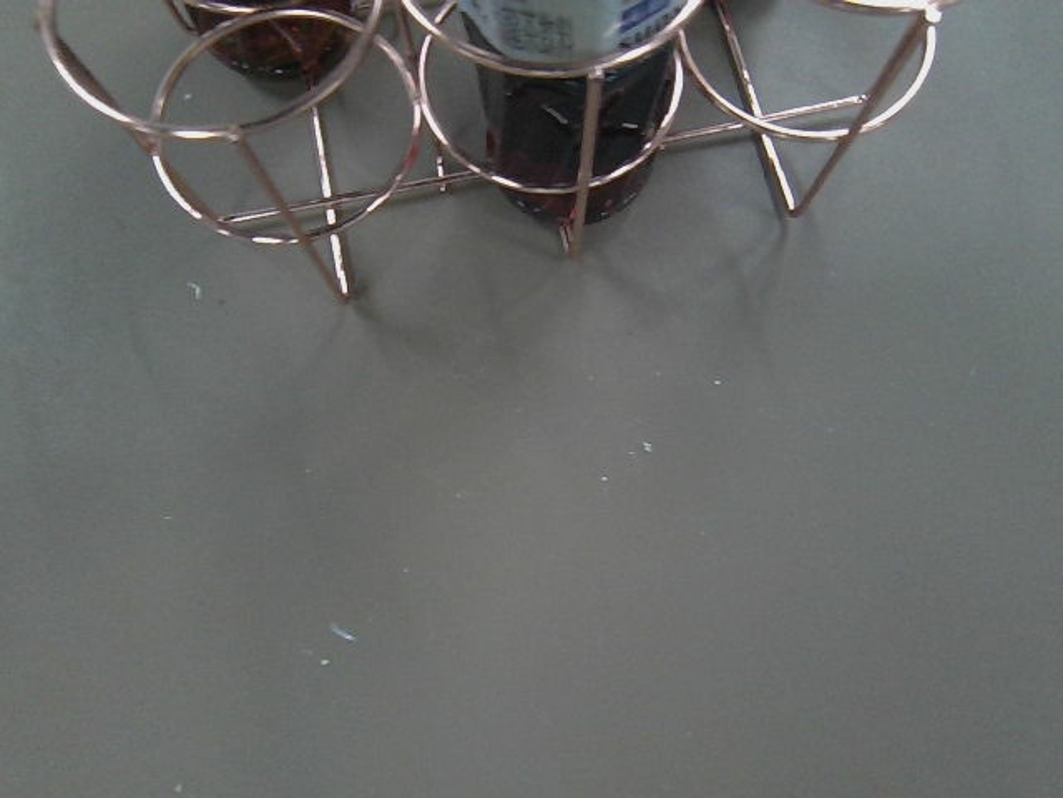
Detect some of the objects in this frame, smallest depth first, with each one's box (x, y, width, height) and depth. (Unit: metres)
1. dark glass bottle: [463, 15, 211, 209]; 0.238 m
2. copper wire bottle rack: [38, 0, 917, 299]; 0.256 m
3. dark glass bottle: [186, 0, 166, 78]; 0.308 m

